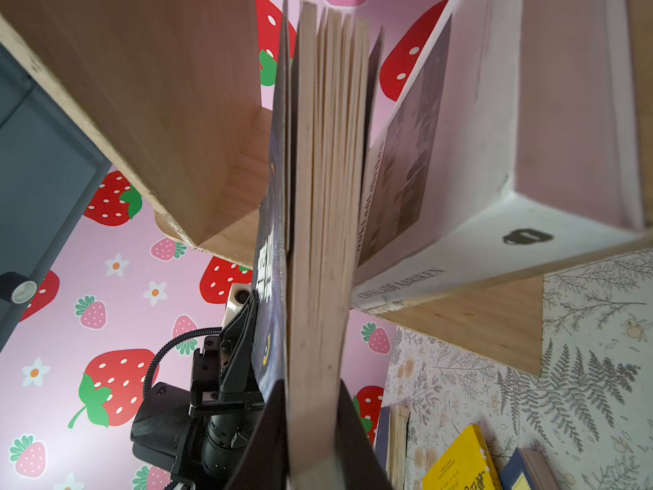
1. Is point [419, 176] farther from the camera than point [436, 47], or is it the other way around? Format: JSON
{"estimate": "point [436, 47]"}
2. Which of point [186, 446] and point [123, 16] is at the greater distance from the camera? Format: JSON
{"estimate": "point [186, 446]"}
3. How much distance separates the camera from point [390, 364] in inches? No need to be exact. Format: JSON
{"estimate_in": 28}
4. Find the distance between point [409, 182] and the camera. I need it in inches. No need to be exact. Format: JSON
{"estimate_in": 7}
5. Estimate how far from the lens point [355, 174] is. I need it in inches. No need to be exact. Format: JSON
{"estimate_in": 3}
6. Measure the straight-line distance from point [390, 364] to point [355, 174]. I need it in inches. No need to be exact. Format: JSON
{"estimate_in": 29}
